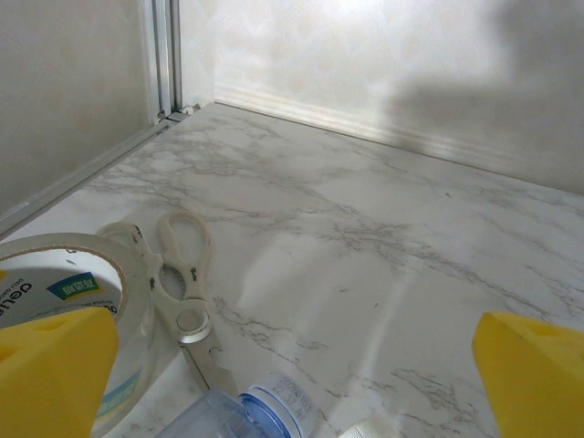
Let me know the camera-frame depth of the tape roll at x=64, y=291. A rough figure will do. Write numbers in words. eight inches
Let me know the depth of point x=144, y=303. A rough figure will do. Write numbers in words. seven inches
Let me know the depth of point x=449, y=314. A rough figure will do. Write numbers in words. ten inches
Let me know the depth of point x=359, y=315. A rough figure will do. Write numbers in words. ten inches
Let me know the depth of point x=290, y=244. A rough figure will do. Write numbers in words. twelve inches
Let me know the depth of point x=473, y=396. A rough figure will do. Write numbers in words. eight inches
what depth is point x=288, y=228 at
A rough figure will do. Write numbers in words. twelve inches
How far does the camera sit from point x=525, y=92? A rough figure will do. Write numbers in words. sixteen inches
